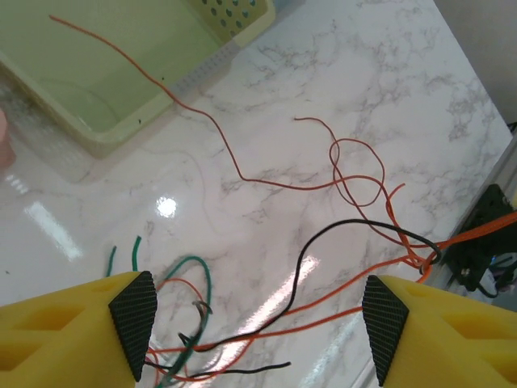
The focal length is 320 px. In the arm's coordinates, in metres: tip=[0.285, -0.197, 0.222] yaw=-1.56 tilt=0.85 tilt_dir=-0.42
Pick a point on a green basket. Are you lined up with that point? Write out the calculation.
Green basket: at (121, 137)
Going straight down, the gripper lands at: (160, 276)
Gap right in the image ≈ -0.045 m
Gap up in the image ≈ 0.091 m
Image right, in the arm's axes = (cos(yaw), sin(yaw)) = (cos(-1.56), sin(-1.56)) = (0.011, -1.000)
Image up, in the arm's axes = (-sin(yaw), cos(yaw)) = (1.000, 0.011)
Move = gap right × image right + gap up × image up = -0.045 × (0.011, -1.000) + 0.091 × (1.000, 0.011) = (0.091, 0.046) m
Target = tip + move = (0.285, -0.197) + (0.091, 0.046) = (0.376, -0.151) m
Distance to move = √(0.091² + 0.046²) = 0.102 m
Lined up (within 0.02 m)? 0.102 ≥ 0.02, so no
